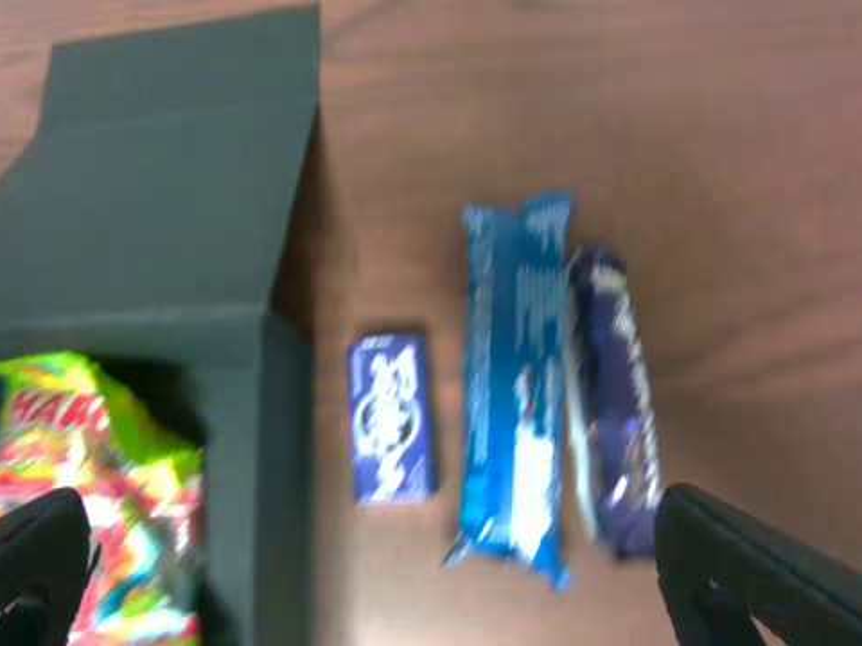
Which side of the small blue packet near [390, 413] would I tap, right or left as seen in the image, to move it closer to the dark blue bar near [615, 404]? left
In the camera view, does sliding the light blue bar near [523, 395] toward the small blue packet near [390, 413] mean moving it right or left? left
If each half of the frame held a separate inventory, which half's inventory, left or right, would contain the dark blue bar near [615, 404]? right
